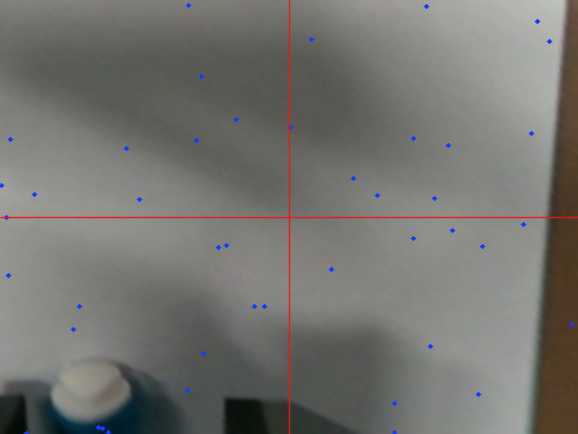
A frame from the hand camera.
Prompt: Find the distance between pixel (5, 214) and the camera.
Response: Pixel (5, 214) sits about 150 millimeters away.

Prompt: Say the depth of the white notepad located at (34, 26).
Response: Depth: 139 millimeters.

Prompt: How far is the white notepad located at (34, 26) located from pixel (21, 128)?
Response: roughly 19 millimeters

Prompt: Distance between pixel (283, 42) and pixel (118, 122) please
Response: Around 33 millimeters.

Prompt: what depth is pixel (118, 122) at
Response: 146 millimeters or so.

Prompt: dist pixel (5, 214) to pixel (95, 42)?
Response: approx 38 millimeters

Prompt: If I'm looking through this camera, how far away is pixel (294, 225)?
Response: I'd say 155 millimeters.

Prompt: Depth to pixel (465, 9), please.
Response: I'd estimate 144 millimeters.

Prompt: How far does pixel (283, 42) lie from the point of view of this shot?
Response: Estimated at 144 millimeters.

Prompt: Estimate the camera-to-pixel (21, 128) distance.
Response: About 145 millimeters from the camera.

